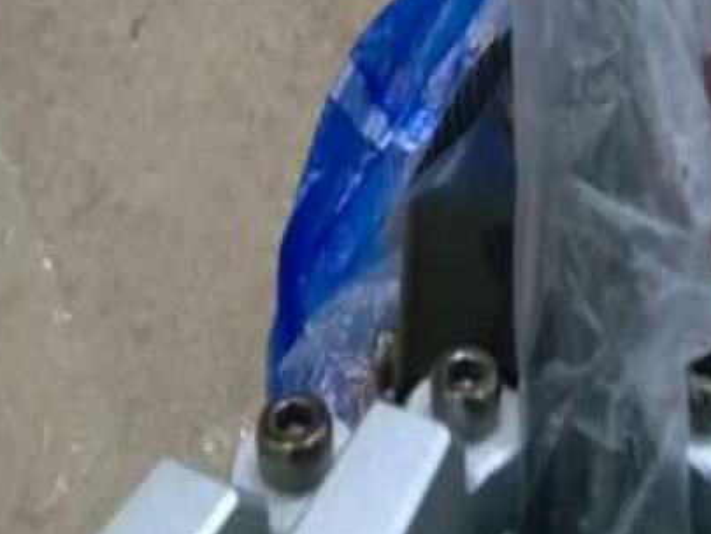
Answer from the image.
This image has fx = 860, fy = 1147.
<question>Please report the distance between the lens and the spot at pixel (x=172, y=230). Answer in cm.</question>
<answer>around 48.4 cm</answer>
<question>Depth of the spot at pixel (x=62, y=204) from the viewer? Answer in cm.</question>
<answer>around 47.9 cm</answer>
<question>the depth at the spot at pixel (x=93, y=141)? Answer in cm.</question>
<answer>around 49.4 cm</answer>
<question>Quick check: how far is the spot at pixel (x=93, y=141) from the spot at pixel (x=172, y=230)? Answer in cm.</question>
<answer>around 6.0 cm</answer>
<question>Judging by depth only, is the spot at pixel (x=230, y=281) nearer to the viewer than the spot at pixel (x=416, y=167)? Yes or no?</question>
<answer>no</answer>
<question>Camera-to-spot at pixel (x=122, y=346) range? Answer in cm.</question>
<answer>around 46.1 cm</answer>
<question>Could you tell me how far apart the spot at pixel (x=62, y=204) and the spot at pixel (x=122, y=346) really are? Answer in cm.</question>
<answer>around 6.9 cm</answer>
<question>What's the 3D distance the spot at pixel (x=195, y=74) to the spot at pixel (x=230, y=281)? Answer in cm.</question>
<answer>around 10.2 cm</answer>
